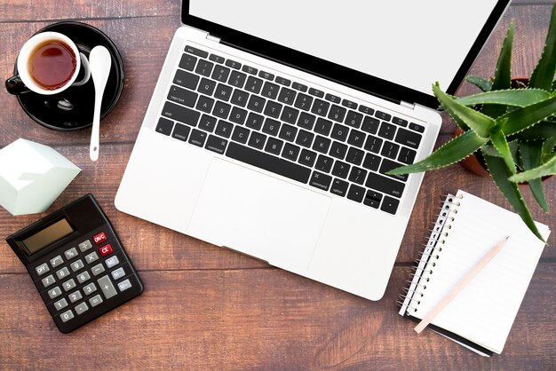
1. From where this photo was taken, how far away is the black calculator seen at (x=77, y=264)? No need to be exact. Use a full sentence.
The black calculator seen at (x=77, y=264) has a depth from the camera of 35 inches.
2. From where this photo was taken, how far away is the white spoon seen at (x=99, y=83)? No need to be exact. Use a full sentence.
The white spoon seen at (x=99, y=83) has a depth from the camera of 34 inches.
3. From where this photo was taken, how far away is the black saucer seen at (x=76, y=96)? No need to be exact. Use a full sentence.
The black saucer seen at (x=76, y=96) has a depth from the camera of 35 inches.
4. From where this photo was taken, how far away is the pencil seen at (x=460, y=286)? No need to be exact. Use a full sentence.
The pencil seen at (x=460, y=286) has a depth from the camera of 34 inches.
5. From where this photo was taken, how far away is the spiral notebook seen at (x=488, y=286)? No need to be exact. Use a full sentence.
The spiral notebook seen at (x=488, y=286) has a depth from the camera of 35 inches.
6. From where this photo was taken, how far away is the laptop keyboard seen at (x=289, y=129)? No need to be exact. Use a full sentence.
The laptop keyboard seen at (x=289, y=129) has a depth from the camera of 35 inches.
